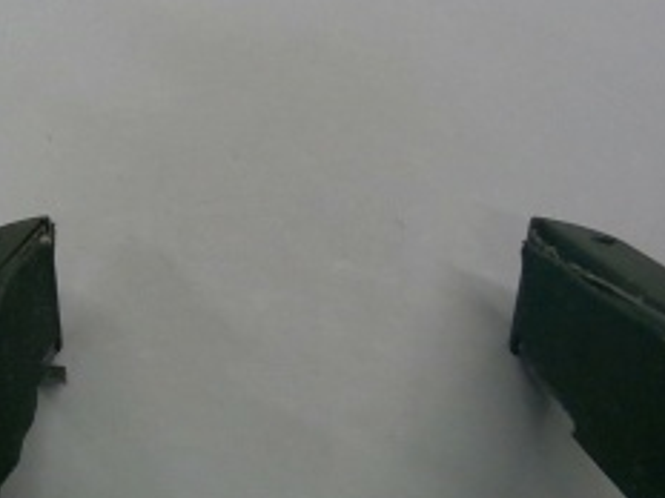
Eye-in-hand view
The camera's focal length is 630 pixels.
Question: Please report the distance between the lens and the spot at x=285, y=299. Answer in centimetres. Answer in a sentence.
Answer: The distance from the camera to the spot at x=285, y=299 is 11.0 centimetres.

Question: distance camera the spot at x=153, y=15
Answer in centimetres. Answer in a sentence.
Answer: The spot at x=153, y=15 lies at roughly 13.5 centimetres from the camera.

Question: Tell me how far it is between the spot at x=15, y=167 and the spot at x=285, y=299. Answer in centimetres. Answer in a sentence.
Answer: The segment joining the spot at x=15, y=167 and the spot at x=285, y=299 has a length of 5.9 centimetres.

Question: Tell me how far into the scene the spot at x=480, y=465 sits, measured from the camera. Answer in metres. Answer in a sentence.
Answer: From where the picture was taken, the spot at x=480, y=465 is about 0.103 metres away.

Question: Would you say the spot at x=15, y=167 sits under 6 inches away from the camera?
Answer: Yes

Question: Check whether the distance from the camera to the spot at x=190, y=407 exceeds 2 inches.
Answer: Yes

